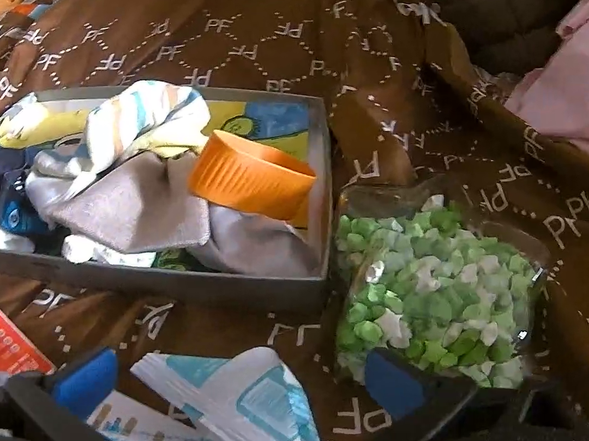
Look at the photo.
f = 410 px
the orange cup at (239, 173) measured width ... 4.8 cm
the grey cloth at (142, 207) depth value ... 28.0 cm
